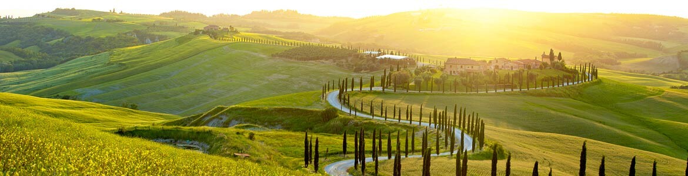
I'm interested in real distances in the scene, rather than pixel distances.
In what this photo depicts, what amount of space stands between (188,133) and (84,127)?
62.8ft

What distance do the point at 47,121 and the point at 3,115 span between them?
368 cm

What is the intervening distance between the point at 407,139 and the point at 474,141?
1068 centimetres

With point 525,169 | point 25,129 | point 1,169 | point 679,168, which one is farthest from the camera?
point 679,168

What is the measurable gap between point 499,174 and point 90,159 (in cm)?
4257

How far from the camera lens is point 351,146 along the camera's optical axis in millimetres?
78375

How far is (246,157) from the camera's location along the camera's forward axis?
193ft

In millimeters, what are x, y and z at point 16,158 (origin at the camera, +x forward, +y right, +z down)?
(34156, -20699, 4474)

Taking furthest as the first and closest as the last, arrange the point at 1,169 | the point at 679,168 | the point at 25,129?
the point at 679,168, the point at 25,129, the point at 1,169

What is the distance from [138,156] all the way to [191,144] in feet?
94.1

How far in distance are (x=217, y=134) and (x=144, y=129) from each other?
38.8 feet

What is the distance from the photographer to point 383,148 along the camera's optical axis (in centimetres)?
7888

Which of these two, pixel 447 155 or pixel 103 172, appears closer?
pixel 103 172

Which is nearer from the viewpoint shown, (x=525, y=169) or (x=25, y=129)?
(x=25, y=129)

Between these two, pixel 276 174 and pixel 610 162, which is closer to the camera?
pixel 276 174

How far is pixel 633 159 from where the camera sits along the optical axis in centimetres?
5559

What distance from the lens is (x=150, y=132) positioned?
7344 cm

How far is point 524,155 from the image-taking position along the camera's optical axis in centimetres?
7406

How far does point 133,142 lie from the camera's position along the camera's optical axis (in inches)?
1957

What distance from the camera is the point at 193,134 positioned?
7275cm

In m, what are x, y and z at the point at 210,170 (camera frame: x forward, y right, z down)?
(40.62, -10.05, 6.20)

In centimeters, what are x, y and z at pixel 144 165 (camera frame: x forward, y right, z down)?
(3866, -1422, 553)

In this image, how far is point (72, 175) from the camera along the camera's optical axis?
31.9m
